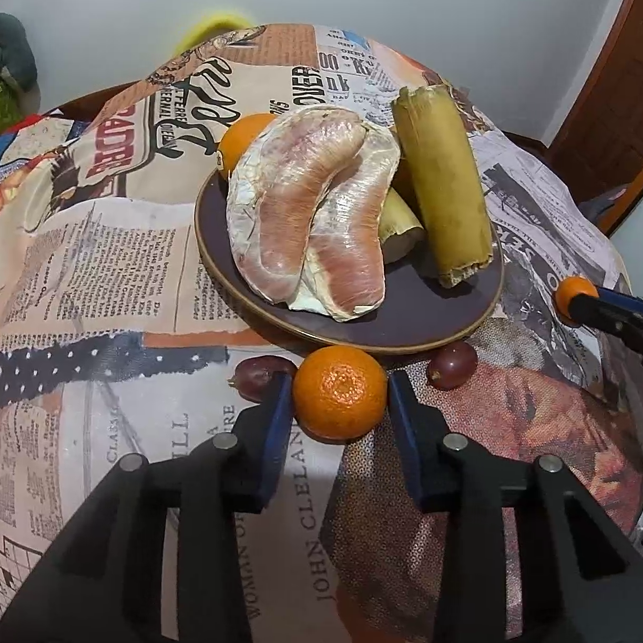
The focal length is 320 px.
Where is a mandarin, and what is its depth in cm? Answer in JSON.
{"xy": [339, 390], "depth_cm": 10.9}
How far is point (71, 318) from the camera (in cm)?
11.8
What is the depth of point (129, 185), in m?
0.170
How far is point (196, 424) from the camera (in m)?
0.115
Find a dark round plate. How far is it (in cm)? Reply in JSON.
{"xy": [418, 316], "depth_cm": 16.3}
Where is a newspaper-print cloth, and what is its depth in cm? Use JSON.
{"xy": [88, 340], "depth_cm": 11.5}
